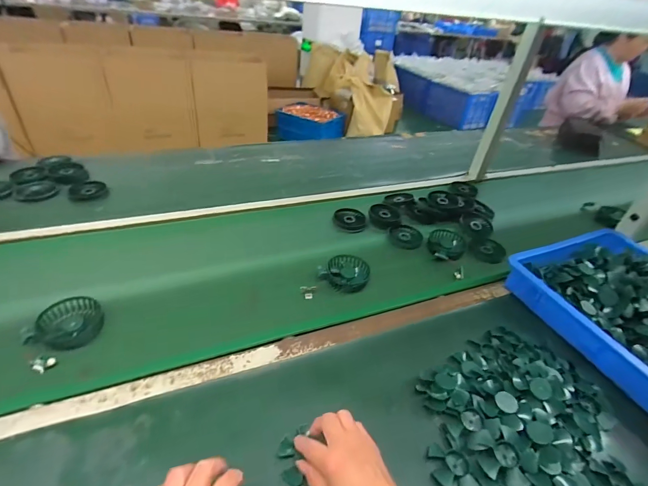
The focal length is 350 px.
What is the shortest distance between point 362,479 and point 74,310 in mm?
516

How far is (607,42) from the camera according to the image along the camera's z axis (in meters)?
1.734

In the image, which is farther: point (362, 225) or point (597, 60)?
point (597, 60)

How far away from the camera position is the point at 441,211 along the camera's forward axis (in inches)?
36.71

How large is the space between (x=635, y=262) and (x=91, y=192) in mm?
1244

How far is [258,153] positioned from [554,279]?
91.0 centimetres

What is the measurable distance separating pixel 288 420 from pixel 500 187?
139.1 centimetres

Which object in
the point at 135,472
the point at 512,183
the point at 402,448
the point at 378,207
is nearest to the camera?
the point at 135,472

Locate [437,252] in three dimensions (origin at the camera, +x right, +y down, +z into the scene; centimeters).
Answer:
(26.3, 2.2, 81.2)

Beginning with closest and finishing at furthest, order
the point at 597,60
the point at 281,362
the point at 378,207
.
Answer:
the point at 281,362
the point at 378,207
the point at 597,60

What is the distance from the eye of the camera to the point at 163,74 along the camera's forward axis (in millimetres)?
2391

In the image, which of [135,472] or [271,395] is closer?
[135,472]

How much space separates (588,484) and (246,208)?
803 millimetres

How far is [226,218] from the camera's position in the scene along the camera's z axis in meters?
0.878

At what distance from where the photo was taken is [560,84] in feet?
6.200

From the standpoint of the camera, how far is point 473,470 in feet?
1.490

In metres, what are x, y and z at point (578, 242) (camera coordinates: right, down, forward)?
(0.546, -0.001, 0.750)

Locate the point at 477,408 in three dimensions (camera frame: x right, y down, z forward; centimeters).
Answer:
(22.1, 23.7, 50.3)

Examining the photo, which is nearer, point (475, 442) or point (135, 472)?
point (135, 472)

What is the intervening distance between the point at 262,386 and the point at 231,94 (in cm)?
246.0

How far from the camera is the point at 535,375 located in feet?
1.786

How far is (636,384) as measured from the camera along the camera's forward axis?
54.5 cm

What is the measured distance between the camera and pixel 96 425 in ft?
1.467
